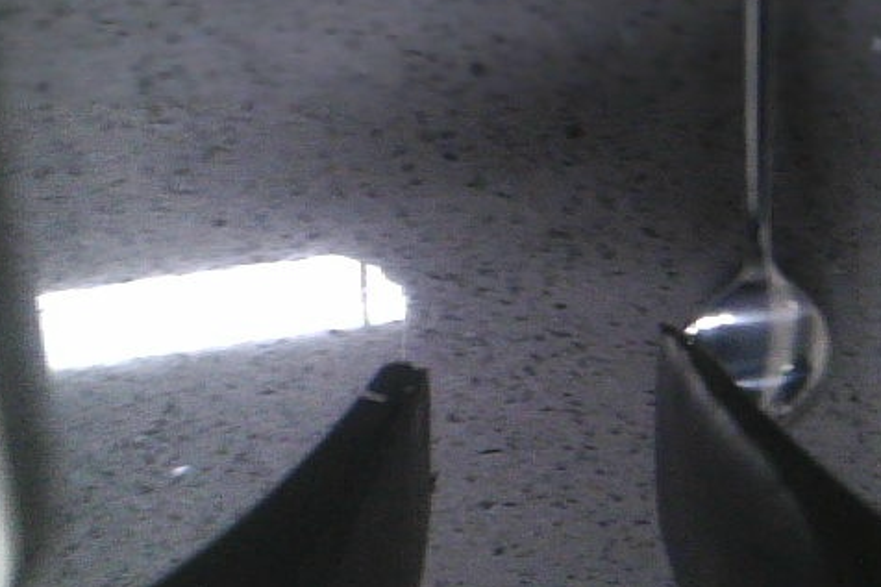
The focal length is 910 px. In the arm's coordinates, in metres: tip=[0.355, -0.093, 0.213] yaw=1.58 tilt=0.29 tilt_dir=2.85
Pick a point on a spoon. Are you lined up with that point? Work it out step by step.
Spoon: at (765, 328)
Where the gripper would land: (513, 278)
Offset right in the image ≈ 0.062 m
Offset up in the image ≈ -0.015 m
Image right, in the arm's axes = (cos(yaw), sin(yaw)) = (cos(1.58), sin(1.58)) = (-0.009, 1.000)
Image up, in the arm's axes = (-sin(yaw), cos(yaw)) = (-1.000, -0.009)
Move = offset right × image right + offset up × image up = 0.062 × (-0.009, 1.000) + (-0.015) × (-1.000, -0.009) = (0.014, 0.062) m
Target = tip + move = (0.355, -0.093) + (0.014, 0.062) = (0.369, -0.031) m
Length of the move = √(0.014² + 0.062²) = 0.064 m
Lined up (within 0.02 m)? 0.064 ≥ 0.02, so no
